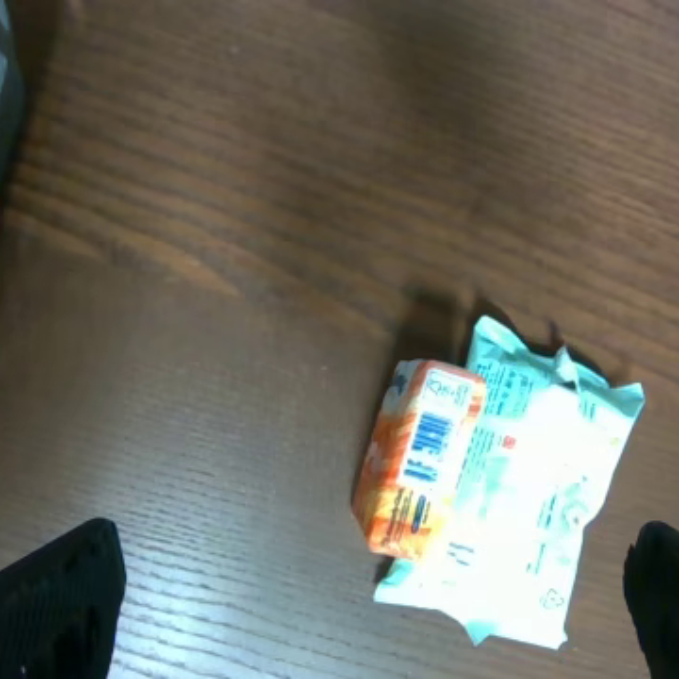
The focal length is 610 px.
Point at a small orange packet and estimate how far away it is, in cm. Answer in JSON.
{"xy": [434, 397], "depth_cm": 23.1}
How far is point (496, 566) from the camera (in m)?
0.261
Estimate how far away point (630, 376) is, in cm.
29.8
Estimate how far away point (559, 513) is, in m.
0.262
